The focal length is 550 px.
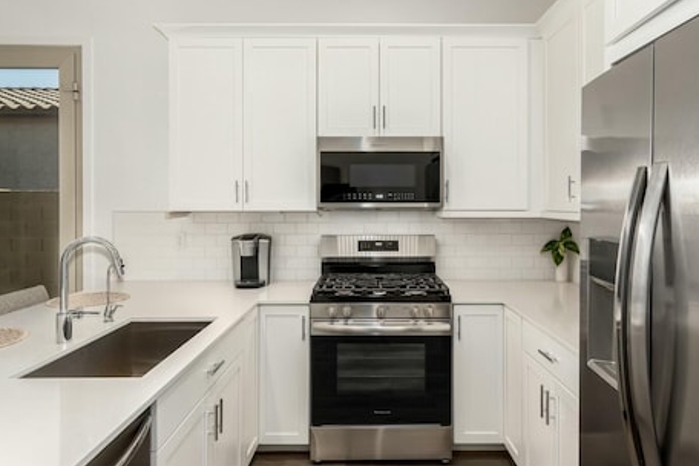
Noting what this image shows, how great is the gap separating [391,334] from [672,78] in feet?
6.62

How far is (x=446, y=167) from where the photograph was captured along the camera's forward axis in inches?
125

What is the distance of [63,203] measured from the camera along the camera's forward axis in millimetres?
3533

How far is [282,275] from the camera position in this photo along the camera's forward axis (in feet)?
11.6

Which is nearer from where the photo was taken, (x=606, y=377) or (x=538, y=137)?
(x=606, y=377)

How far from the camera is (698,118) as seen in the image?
3.30 ft

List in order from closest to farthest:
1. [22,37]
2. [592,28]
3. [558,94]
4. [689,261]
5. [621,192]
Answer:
[689,261] < [621,192] < [592,28] < [558,94] < [22,37]

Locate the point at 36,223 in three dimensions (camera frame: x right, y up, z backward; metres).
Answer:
(-2.00, 0.07, -3.57)

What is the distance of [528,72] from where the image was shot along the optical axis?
312 centimetres

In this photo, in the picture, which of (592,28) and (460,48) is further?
(460,48)

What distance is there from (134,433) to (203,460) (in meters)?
0.64

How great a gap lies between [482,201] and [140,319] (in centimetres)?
193

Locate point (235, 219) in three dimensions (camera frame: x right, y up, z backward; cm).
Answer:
(-73, 9, -353)

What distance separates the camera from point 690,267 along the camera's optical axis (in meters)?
1.01

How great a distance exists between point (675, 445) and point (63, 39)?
3820 millimetres

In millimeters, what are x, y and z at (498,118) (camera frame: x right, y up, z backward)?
(869, 665, -3145)

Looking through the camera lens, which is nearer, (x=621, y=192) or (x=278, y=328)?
(x=621, y=192)

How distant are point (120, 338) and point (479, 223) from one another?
219 cm

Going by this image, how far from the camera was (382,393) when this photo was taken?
9.46ft

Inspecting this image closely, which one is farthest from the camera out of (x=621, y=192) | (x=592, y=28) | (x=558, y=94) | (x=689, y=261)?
(x=558, y=94)

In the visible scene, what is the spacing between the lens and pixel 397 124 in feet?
10.3

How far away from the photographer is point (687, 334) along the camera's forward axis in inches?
40.1

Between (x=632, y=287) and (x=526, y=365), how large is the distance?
5.15ft
